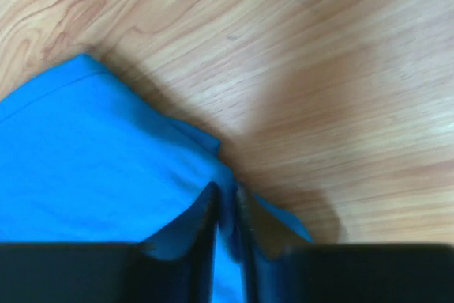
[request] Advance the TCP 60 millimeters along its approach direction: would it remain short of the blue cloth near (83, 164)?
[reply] No.
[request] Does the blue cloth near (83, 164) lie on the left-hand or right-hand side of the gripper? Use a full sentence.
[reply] Relative to the end effector, the blue cloth near (83, 164) falls on the left.
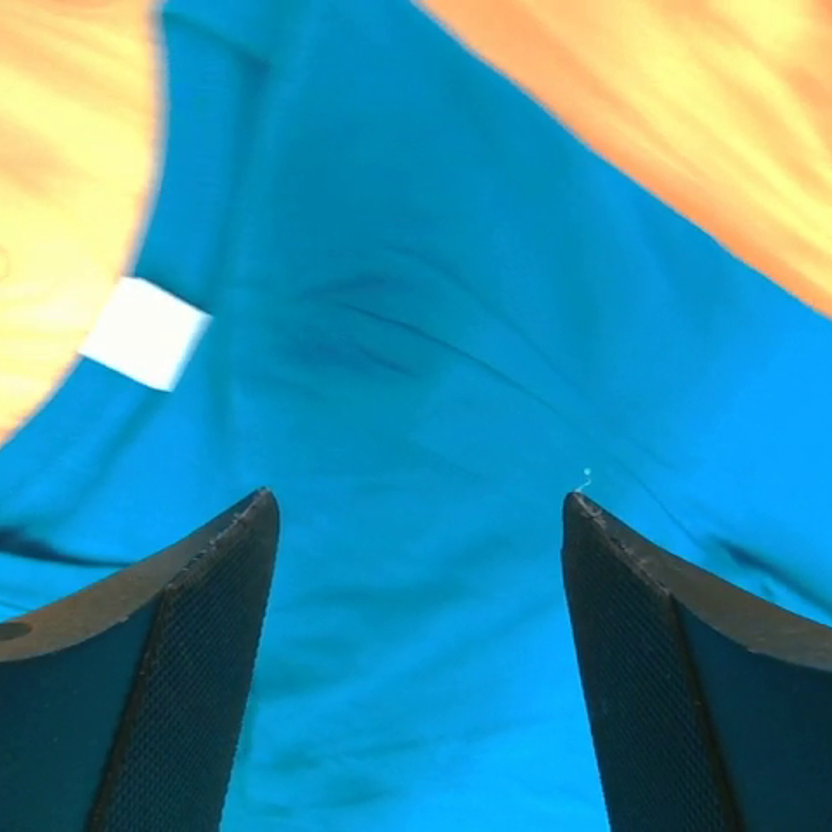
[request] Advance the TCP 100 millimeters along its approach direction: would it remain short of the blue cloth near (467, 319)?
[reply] No.
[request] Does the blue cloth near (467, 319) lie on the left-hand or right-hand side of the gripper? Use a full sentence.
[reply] Relative to the end effector, the blue cloth near (467, 319) falls on the right.
